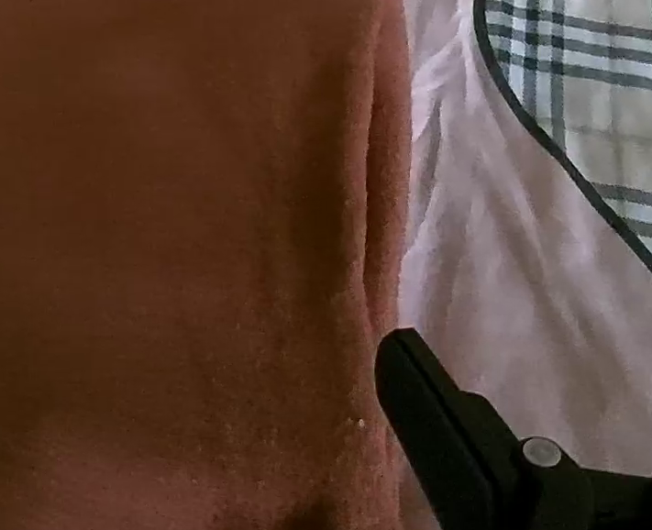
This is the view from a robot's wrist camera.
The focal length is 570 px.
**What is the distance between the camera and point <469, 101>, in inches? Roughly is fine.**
Estimated at 8 inches.

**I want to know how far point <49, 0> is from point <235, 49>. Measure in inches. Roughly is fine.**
About 4 inches, straight-line.

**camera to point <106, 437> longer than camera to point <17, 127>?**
no

